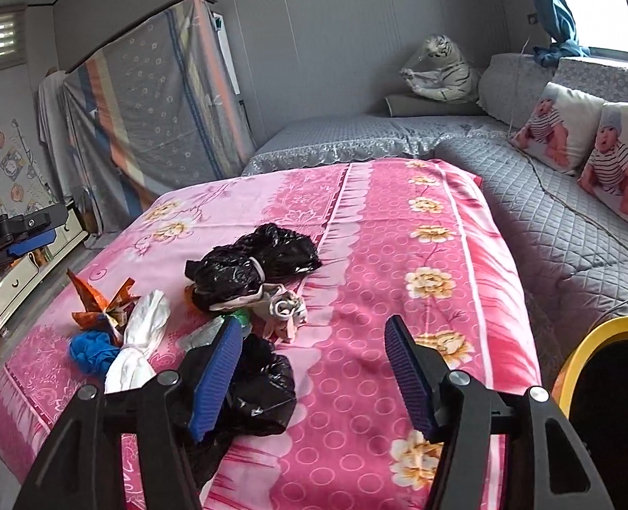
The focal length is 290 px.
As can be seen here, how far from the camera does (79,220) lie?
7.573 feet

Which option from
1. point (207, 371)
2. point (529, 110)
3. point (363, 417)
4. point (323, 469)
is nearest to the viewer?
point (207, 371)

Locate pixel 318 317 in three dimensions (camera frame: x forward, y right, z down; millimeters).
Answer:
(273, 4, 59)

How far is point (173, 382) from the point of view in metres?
0.071

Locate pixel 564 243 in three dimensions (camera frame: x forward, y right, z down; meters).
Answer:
(0.441, 0.521, -0.018)

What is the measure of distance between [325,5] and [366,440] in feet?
8.057

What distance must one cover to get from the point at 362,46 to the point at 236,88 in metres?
1.042

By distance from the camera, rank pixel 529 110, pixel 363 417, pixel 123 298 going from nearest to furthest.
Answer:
pixel 363 417 → pixel 123 298 → pixel 529 110

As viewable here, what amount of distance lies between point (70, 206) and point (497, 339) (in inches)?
131.78

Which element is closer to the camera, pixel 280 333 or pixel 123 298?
pixel 280 333

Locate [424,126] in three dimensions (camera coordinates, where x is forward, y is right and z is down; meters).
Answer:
(1.462, 0.631, -0.728)

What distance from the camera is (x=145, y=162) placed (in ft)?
6.278

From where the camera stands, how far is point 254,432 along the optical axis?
160mm

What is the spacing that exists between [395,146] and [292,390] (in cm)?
129.9

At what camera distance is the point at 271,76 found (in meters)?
1.980

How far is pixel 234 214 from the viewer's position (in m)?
0.508

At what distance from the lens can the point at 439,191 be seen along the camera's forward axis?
430mm

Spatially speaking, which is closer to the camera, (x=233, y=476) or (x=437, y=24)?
(x=233, y=476)

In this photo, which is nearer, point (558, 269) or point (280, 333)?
point (280, 333)

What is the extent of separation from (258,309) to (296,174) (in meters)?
0.385

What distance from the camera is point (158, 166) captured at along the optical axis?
6.323 feet

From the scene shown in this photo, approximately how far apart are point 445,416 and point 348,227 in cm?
33.9

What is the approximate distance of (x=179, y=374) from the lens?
0.248ft
